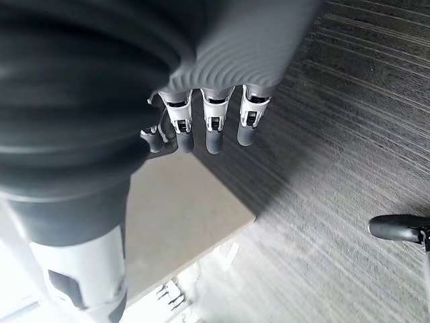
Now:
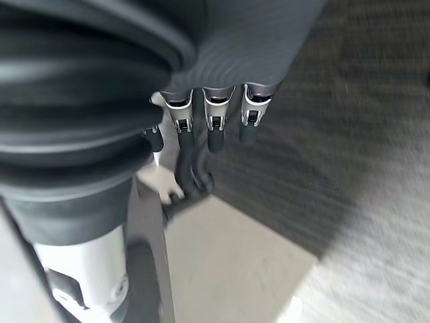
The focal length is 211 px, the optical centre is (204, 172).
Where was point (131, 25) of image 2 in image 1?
on the gripper
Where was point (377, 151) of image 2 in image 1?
[313, 143]
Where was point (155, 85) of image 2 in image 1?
on the gripper
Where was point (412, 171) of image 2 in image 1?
[332, 165]
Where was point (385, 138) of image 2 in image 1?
[321, 134]
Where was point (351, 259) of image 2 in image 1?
[276, 221]
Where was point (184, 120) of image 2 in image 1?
on the gripper
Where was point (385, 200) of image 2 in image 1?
[309, 182]
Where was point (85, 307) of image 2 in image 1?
on the gripper
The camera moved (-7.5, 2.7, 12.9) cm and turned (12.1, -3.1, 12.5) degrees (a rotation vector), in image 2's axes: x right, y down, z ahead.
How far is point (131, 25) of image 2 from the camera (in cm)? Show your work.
Match in image 1: it moves with the camera, so can't triangulate
Depth by eye: about 4.4 cm
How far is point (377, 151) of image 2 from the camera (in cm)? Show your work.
Match in image 1: (313, 143)
Lens distortion: small
With the camera's turn undone = (313, 143) rotated by (-12.1, 3.1, -12.5) degrees = (321, 163)
Shift in x = 321 - 377 = -56 px
Pixels from centre = 321 - 204 = 117 px
Depth = (focal length * move right - pixels from centre * move ahead) / shift = (211 * (-7.5) - 117 * 12.9) / (-56) = (-1582.5 - 1509.3) / (-56) = -3091.8 / (-56) = 55.2 cm
